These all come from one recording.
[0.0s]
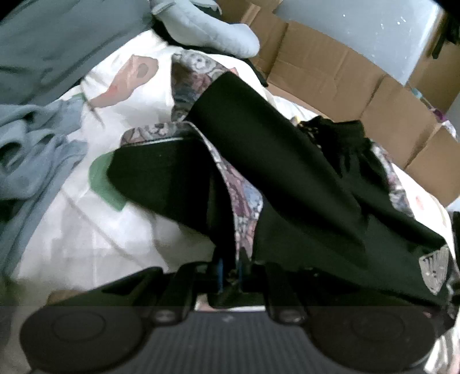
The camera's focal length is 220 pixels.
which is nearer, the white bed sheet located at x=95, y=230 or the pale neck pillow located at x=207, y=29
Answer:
white bed sheet
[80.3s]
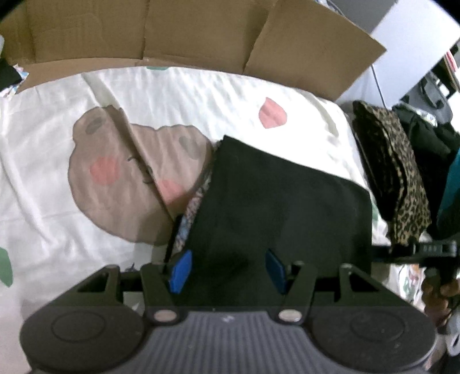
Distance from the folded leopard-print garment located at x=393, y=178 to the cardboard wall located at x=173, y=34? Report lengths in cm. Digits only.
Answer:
44.4
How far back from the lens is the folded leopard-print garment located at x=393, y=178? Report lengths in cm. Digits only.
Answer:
28.2
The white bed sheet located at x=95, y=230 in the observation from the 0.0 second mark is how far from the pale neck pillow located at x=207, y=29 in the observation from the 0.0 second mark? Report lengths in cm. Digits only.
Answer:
42.0
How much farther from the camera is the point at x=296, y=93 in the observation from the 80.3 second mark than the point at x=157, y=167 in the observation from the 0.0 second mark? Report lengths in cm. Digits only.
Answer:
19.6
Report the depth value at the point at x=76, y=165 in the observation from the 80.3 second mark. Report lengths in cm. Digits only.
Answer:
19.3
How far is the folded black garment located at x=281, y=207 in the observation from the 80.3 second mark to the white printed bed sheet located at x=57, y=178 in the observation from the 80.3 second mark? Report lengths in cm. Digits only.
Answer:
25.7
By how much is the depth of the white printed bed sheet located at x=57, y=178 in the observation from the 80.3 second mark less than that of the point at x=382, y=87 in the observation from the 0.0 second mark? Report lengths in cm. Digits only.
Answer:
26.1
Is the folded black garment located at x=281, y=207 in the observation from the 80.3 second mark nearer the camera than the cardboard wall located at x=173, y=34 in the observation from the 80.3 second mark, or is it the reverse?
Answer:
folded black garment
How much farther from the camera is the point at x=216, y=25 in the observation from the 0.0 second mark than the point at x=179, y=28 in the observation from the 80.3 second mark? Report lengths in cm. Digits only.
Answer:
7.4
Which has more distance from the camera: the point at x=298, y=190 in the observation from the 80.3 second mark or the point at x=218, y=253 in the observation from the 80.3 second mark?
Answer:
point at x=298, y=190 in the observation from the 80.3 second mark
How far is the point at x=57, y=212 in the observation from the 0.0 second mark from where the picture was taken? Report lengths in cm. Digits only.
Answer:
17.6
